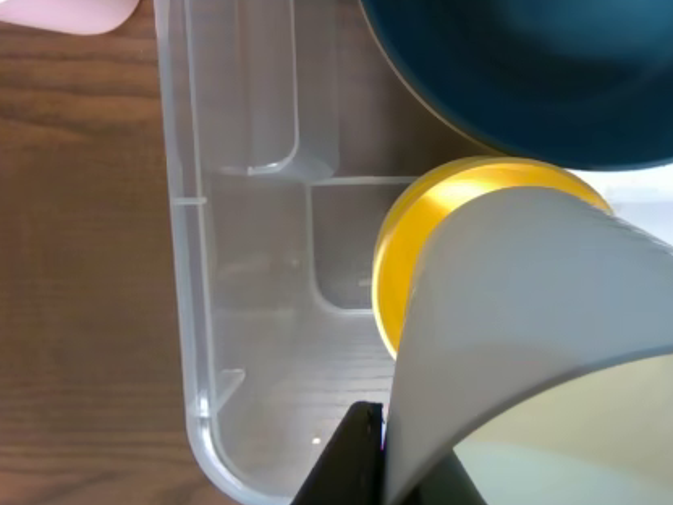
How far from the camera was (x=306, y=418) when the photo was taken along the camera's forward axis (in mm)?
288

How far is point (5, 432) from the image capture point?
30.4cm

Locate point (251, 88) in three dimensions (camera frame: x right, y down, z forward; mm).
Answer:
(-41, -81, 260)

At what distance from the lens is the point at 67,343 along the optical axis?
0.292 m

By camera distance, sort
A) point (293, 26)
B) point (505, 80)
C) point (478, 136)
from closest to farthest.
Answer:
1. point (478, 136)
2. point (505, 80)
3. point (293, 26)

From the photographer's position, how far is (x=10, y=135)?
0.275 m

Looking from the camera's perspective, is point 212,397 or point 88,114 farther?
point 88,114

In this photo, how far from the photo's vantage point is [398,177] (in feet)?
0.854

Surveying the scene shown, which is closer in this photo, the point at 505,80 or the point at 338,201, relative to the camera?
the point at 505,80

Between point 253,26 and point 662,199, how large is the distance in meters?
0.217

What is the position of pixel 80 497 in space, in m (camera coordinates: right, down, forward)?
(-0.143, 0.138, 0.307)

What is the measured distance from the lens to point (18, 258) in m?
0.286

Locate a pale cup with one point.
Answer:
(584, 355)

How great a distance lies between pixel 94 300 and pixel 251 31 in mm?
160

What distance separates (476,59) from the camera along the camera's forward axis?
21.5 centimetres

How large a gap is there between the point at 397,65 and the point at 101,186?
0.178 meters

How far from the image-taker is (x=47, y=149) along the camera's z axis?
27.5 cm

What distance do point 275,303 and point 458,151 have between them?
0.399ft
